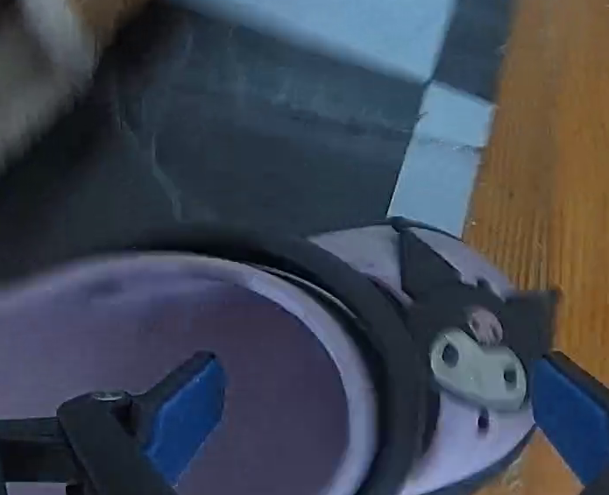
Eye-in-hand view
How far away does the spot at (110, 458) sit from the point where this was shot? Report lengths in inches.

3.0 in

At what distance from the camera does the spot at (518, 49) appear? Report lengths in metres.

0.339 m

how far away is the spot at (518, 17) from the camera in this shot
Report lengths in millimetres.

351 mm

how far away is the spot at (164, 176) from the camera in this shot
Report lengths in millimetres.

268 mm

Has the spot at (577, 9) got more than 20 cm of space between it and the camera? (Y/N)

Y

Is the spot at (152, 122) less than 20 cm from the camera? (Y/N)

N

